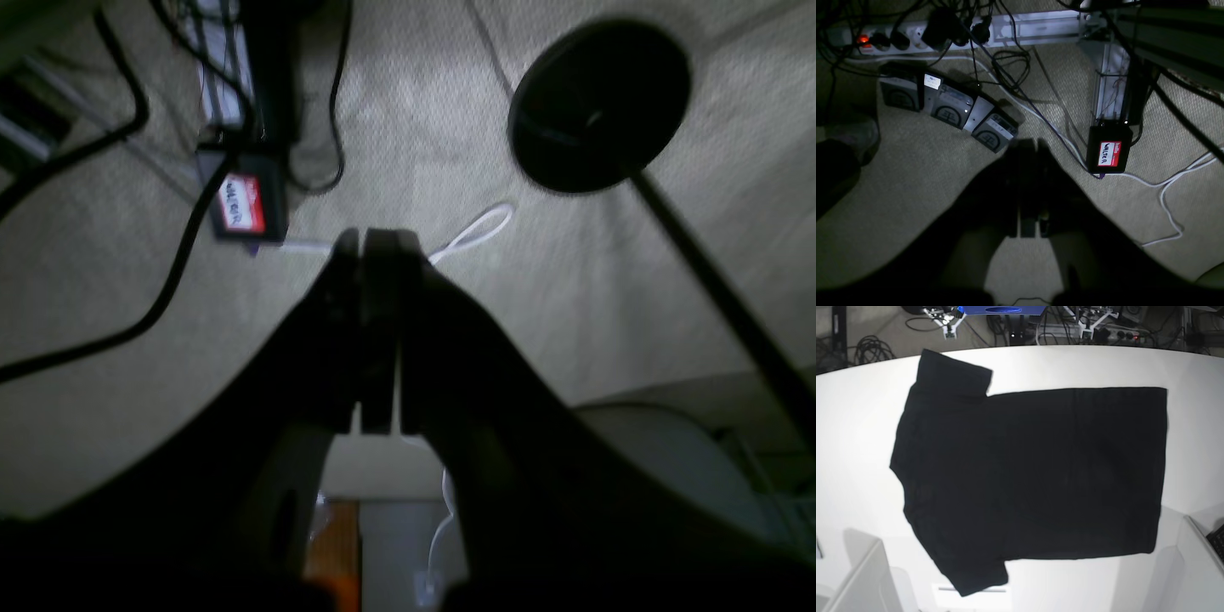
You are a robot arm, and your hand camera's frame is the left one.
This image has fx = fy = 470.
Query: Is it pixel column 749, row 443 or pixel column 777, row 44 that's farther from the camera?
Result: Pixel column 749, row 443
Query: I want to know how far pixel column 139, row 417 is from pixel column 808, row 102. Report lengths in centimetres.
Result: 128.2 centimeters
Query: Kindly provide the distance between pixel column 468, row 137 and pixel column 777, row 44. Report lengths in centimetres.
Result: 35.8 centimeters
